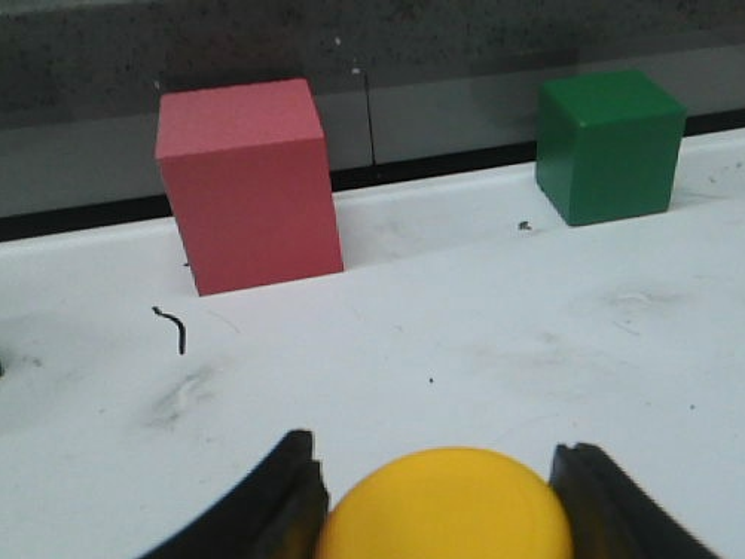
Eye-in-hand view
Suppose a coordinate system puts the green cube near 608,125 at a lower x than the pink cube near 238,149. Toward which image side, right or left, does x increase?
Left
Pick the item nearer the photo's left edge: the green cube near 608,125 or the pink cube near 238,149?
The pink cube
